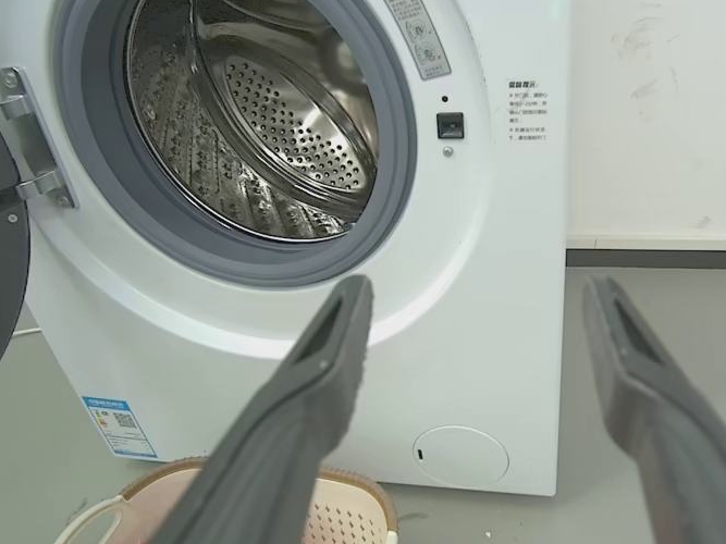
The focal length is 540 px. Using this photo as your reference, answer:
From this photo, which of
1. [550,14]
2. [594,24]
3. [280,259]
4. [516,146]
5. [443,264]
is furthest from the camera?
[594,24]

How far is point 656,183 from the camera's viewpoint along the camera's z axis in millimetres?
958

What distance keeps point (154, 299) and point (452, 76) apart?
425 mm

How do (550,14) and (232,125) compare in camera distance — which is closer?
(550,14)

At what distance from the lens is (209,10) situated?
0.865 m

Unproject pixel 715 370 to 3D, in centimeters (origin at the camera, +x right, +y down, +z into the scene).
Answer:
(56.2, 16.1, 78.6)

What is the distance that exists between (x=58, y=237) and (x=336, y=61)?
0.444 metres

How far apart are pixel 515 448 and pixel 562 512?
0.130 meters

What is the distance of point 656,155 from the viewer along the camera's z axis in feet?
3.058

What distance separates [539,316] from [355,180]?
505 millimetres

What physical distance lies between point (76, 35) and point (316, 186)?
0.462 metres

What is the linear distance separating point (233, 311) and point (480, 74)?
0.378 meters

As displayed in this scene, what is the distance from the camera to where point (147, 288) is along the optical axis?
655mm

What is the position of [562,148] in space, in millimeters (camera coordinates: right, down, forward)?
(156, -99, 409)

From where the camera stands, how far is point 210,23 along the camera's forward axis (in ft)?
2.865

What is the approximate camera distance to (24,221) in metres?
0.586

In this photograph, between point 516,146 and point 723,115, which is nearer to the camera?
point 516,146

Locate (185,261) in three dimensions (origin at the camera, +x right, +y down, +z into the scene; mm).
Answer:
(-186, -11, 619)

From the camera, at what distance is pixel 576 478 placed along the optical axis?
2.245 feet

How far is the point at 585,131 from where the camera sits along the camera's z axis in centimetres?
94.9

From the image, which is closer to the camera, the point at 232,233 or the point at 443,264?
the point at 443,264

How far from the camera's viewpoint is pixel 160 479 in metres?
0.625

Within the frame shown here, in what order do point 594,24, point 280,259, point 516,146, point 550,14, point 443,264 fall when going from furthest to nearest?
1. point 594,24
2. point 280,259
3. point 443,264
4. point 516,146
5. point 550,14
